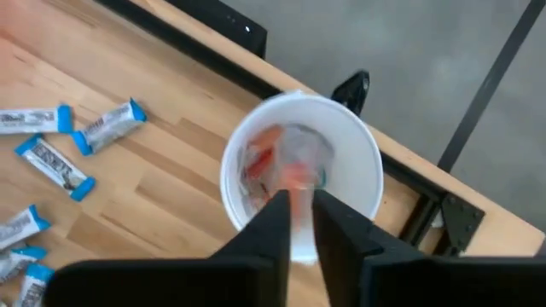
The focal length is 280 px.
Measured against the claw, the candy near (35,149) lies left.
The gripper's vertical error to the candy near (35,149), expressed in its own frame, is 5.7 cm down.
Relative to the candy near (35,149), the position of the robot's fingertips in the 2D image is lower.
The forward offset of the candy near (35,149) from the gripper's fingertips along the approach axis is 21.5 cm.
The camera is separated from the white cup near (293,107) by 25.5 cm.
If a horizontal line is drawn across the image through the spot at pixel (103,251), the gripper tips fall above it.
